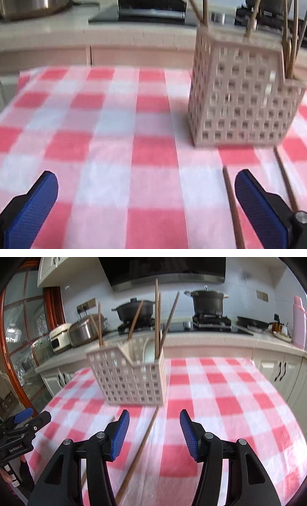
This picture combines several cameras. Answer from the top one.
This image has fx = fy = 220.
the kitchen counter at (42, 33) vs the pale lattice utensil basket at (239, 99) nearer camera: pale lattice utensil basket
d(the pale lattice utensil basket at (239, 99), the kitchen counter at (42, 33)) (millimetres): 430
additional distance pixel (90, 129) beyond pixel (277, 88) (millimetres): 74
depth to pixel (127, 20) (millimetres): 502
